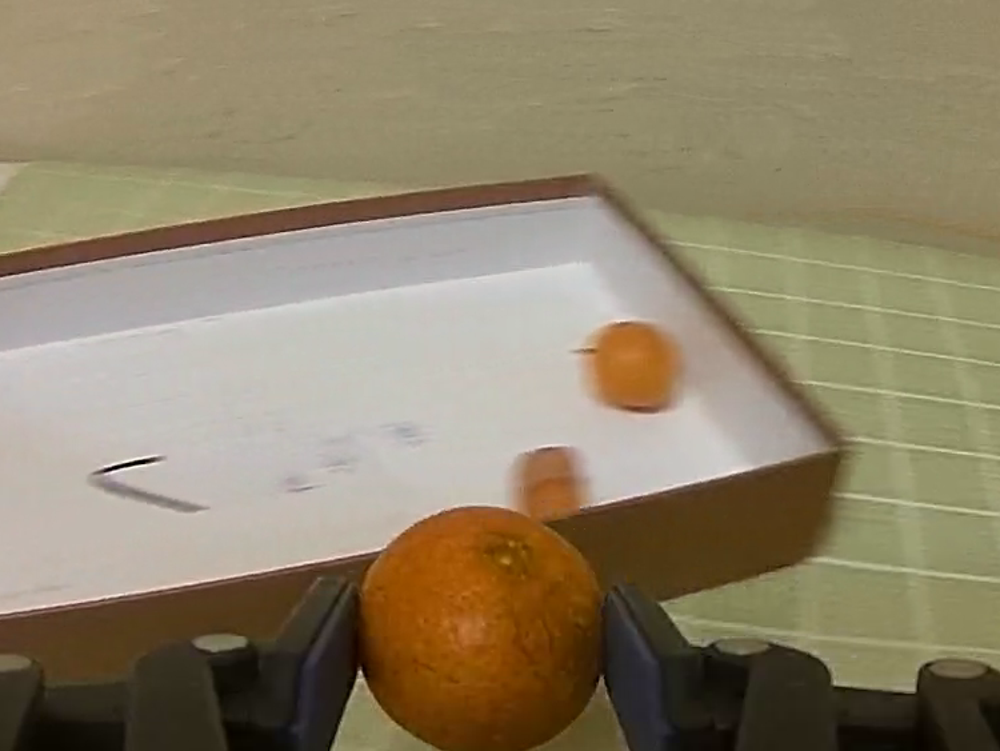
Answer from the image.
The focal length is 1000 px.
- Which wording, closer to or farther from, turns 'the small orange fruit located at 635,363 is ___ the lens than the big orange located at 480,631' into a correct statement?
A. closer to
B. farther from
- B
- Would the camera flash's light be weaker by the time it reached the big orange located at 480,631 than at the small orange fruit located at 635,363?
A. yes
B. no
- B
- Would a block dropped immediately to the image-right of the big orange located at 480,631 crowd the space between the big orange located at 480,631 and the small orange fruit located at 635,363?
A. yes
B. no
- A
- Coming at the big orange located at 480,631 from the side opposite the small orange fruit located at 635,363: is that the right or left in the camera image?
A. left
B. right
- A
